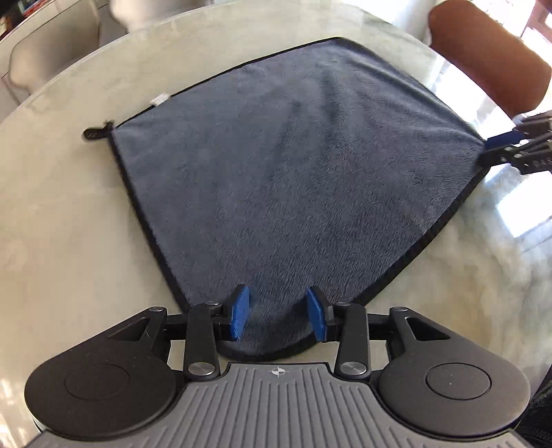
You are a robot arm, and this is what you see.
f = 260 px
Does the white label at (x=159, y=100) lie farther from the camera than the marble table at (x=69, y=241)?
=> yes
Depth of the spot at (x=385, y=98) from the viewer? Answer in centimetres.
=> 25.4 centimetres
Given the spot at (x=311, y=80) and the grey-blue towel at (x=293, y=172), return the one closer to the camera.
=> the grey-blue towel at (x=293, y=172)
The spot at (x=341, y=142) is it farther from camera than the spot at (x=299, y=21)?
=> no
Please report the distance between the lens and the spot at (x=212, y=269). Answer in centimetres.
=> 17.9 centimetres
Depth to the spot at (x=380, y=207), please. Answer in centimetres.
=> 19.7 centimetres
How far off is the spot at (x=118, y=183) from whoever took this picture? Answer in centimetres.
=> 21.4 centimetres
